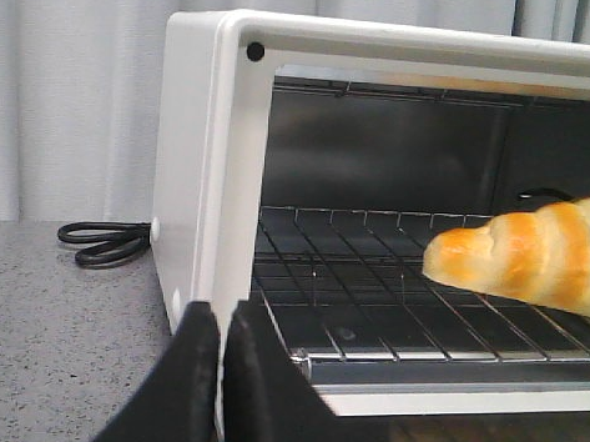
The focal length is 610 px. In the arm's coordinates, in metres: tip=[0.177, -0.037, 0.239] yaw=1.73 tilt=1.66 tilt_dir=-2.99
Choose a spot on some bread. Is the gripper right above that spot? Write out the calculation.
Bread: at (555, 257)
Going straight down, the gripper lands: below the image
Gap right in the image ≈ 0.159 m
Gap up in the image ≈ 0.165 m
Image right, in the arm's axes = (cos(yaw), sin(yaw)) = (cos(1.73), sin(1.73)) = (-0.159, 0.987)
Image up, in the arm's axes = (-sin(yaw), cos(yaw)) = (-0.987, -0.159)
Move = gap right * image right + gap up * image up = 0.159 * (-0.159, 0.987) + 0.165 * (-0.987, -0.159) = (-0.188, 0.131) m
Goal = tip + move = (0.177, -0.037) + (-0.188, 0.131) = (-0.011, 0.094) m
Distance to move = sqrt((-0.188)^2 + 0.131^2) = 0.229 m
Lined up (within 0.02 m)? 0.229 >= 0.02, so no
